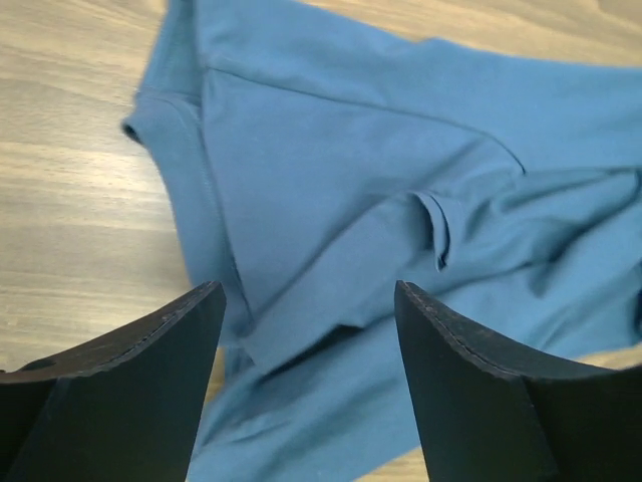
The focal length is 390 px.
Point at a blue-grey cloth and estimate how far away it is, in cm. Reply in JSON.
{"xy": [339, 158], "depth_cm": 25.7}
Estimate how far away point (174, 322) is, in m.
0.104
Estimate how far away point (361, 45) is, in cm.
25.5
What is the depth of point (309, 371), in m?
0.233
